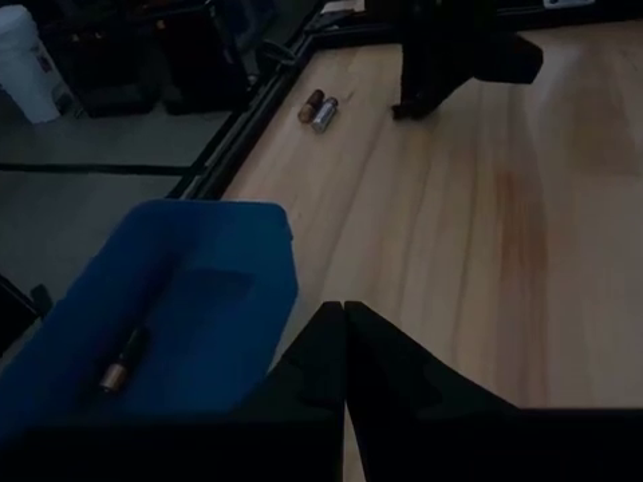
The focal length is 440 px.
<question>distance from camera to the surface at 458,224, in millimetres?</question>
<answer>About 325 mm</answer>
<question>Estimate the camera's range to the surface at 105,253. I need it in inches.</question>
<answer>About 11.3 in</answer>
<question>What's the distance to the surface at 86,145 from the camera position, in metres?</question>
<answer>About 2.452 m</answer>
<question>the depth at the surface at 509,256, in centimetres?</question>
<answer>About 29.6 cm</answer>
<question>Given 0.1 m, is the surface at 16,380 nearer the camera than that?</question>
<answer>Nope</answer>
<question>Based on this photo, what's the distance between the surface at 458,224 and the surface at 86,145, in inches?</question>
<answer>About 103.8 in</answer>
